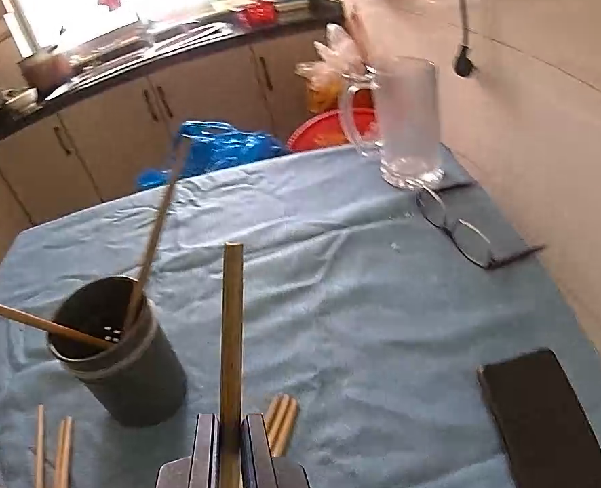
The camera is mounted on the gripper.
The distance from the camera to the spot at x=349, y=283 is 393 millimetres.
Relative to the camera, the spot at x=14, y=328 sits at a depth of 413 millimetres.
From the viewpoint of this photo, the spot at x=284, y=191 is 546 millimetres away.
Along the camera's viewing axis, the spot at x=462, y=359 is 310 millimetres out.
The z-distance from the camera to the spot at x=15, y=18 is 1459 millimetres.
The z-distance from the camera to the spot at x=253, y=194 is 552 millimetres.
